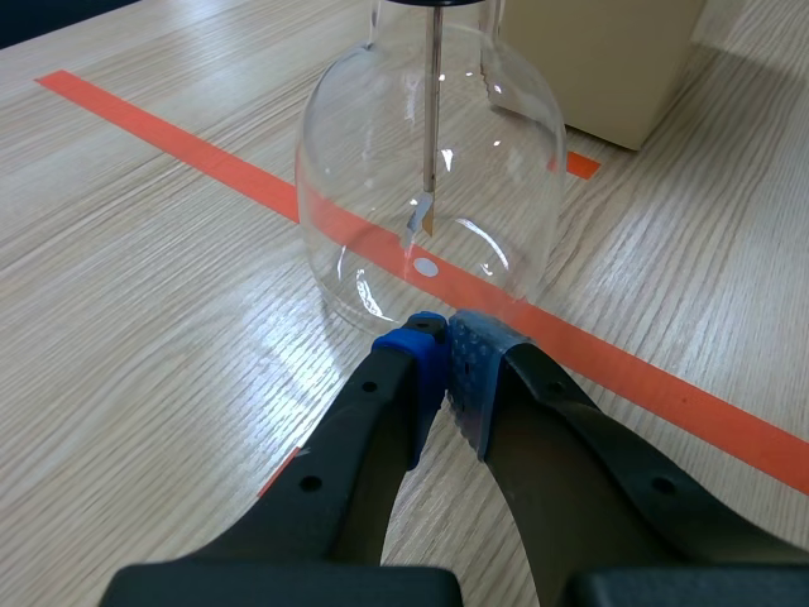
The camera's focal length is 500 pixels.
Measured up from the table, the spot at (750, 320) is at 0.0 cm.
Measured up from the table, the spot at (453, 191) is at 6.4 cm.
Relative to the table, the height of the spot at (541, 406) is 6.9 cm.
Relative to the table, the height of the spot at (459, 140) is 8.0 cm.
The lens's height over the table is 15.9 cm.
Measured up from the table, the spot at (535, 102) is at 8.3 cm.
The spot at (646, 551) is 8.2 cm above the table.
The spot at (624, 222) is 0.0 cm above the table.
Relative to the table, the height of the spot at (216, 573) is 10.2 cm.
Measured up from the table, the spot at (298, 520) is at 8.5 cm.
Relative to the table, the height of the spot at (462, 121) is 8.5 cm.
